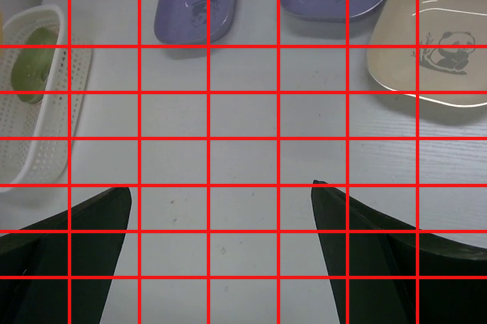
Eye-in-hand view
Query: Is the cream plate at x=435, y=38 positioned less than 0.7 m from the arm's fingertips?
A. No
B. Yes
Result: B
